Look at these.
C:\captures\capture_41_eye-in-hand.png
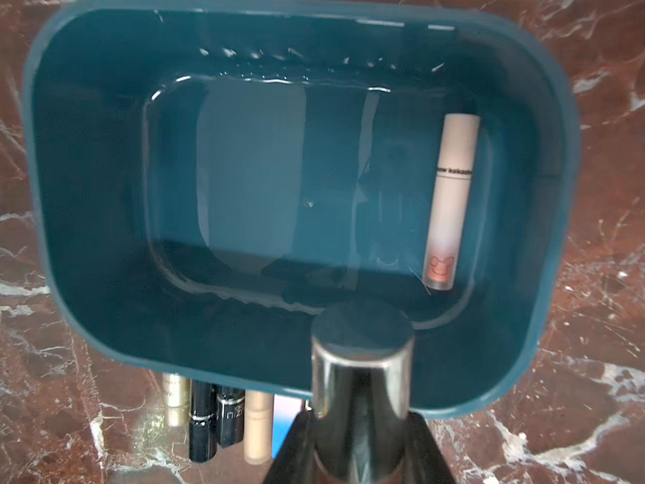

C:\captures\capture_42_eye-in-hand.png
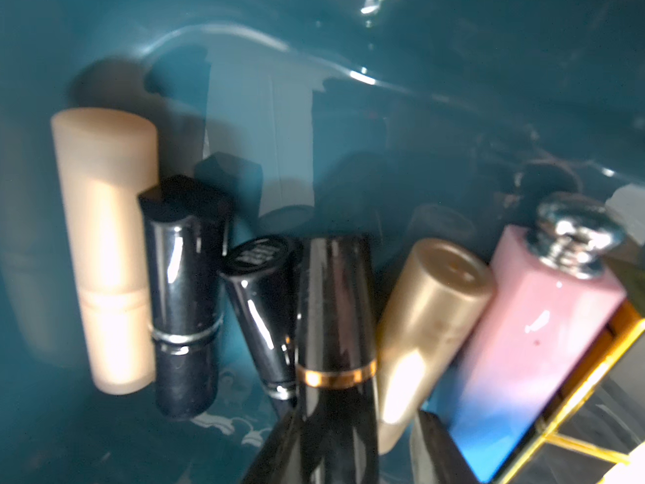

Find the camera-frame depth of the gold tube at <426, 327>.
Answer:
7.4 cm
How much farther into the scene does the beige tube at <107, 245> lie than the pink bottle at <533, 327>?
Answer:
2.5 cm
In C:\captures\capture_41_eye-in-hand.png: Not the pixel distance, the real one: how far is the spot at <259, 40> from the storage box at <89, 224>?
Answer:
13.7 cm
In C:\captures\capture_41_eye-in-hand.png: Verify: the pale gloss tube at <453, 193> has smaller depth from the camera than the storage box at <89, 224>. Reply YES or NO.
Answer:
YES
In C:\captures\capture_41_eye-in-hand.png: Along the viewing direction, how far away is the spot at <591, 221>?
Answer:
17.8 cm
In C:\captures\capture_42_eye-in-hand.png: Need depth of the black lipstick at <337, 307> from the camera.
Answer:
7.3 cm
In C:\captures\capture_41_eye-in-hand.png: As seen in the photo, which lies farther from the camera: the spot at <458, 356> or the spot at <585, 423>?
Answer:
The spot at <585, 423>
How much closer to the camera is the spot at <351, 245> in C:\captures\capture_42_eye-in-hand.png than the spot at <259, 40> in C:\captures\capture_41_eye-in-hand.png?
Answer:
7.9 cm
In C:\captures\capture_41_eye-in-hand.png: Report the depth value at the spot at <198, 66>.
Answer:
20.2 cm
